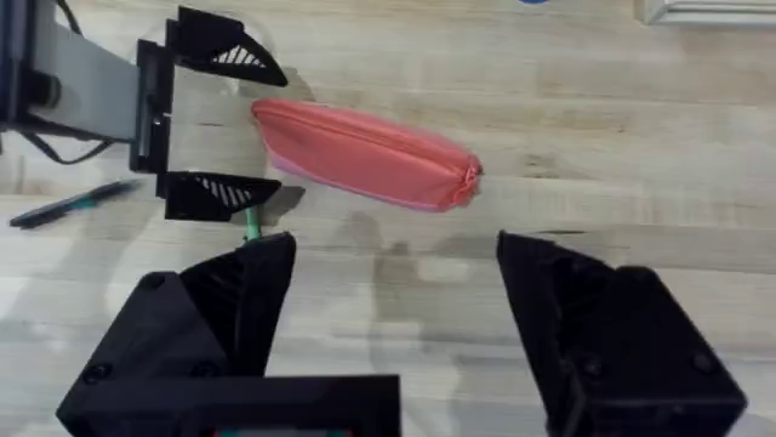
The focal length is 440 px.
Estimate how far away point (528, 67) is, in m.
0.50
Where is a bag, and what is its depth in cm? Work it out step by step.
Position in the image: (337, 146)
Edge pixels: (260, 124), (475, 186)
Size in pixels = sqrt((475 - 260)**2 + (186 - 124)**2) = 224 px
Real size ~ 21.3 cm
Distance = focal length * real size / size in pixels = 440 * 21.3 / 224 = 41.8 cm
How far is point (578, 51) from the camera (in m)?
0.50
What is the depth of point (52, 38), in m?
0.26
